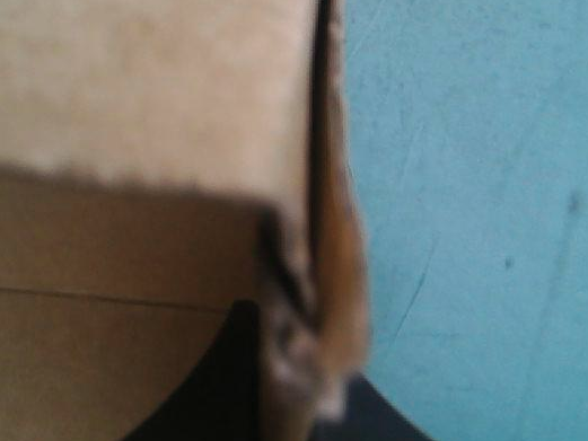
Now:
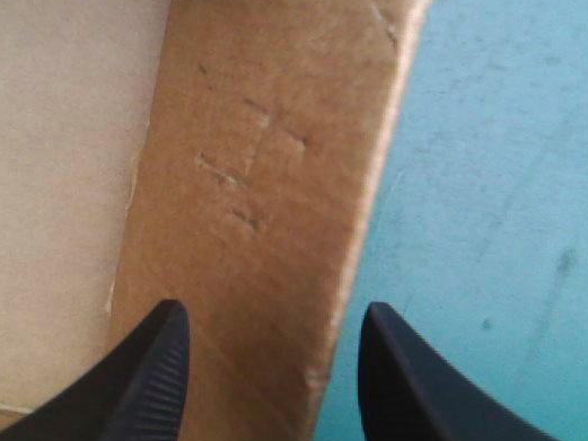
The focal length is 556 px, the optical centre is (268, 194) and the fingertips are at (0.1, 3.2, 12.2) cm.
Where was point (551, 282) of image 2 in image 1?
[563, 222]
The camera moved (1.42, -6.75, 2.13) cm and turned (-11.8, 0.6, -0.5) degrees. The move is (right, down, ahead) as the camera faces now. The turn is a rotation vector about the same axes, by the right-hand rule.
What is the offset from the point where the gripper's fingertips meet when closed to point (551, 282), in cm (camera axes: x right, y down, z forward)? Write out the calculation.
Same point in image 1: (563, 222)
Lens distortion: small
With the camera's turn undone = (563, 222) rotated by (11.8, -0.6, 0.5) degrees = (559, 110)
Disparity in y = 110 - 282 = -172 px
Pixels from centre = 110 - 194 = -84 px
Depth = (focal length * move down - pixels from centre * move ahead) / disparity = (556 * (-6.75) - (-84) * 2.13) / (-172) = (-3753 - (-178.92)) / (-172) = -3574.08 / (-172) = 20.8 cm
Right of the camera = (x - centre x) * depth / focal length = (551 - 268) * 20.8 / 556 = 10.6 cm
Down from the camera = (y - centre y) * depth / focal length = (282 - 194) * 20.8 / 556 = 3.3 cm
Offset = (right, down, depth) - fingertips = (10.6, 3.3, 20.8) - (0.1, 3.2, 12.2) = (10.5, 0.1, 8.6) cm
Would the fingertips close on that exact spot? no
